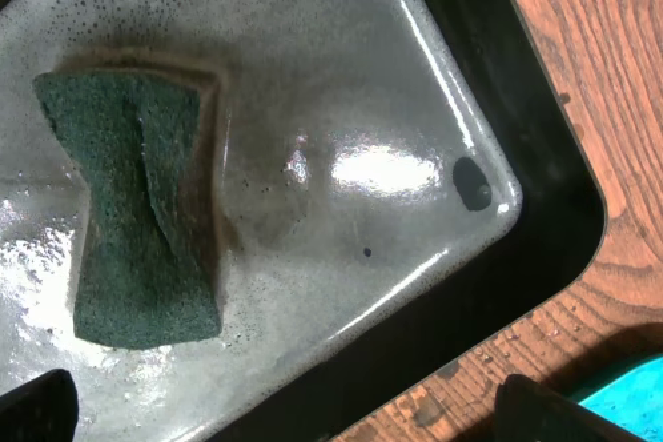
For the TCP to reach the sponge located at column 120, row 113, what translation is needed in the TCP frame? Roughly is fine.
left 46mm / up 51mm / forward 55mm
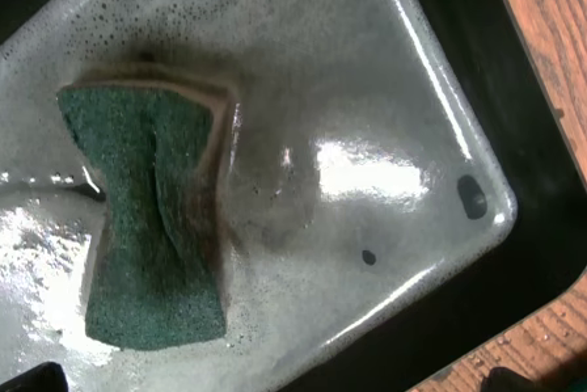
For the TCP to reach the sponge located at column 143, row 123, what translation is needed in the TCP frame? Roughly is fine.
left 38mm / up 47mm / forward 56mm
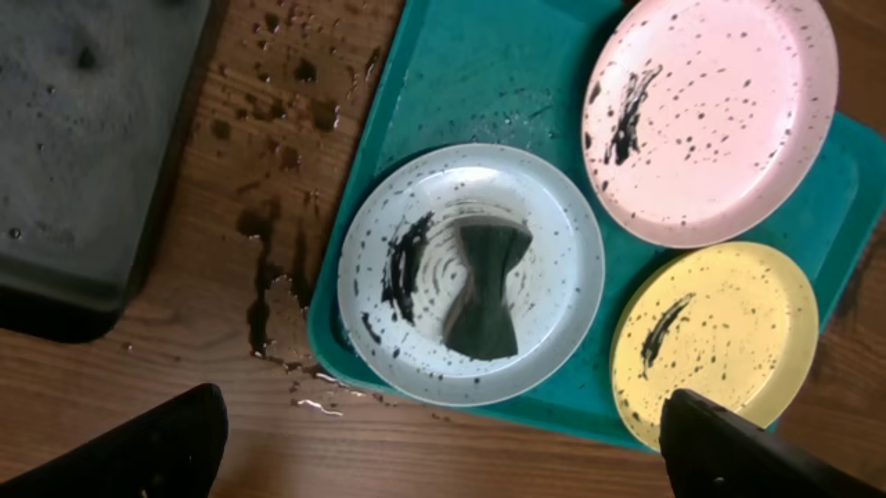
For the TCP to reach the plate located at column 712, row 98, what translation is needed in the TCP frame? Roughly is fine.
right 189mm / up 30mm / forward 259mm
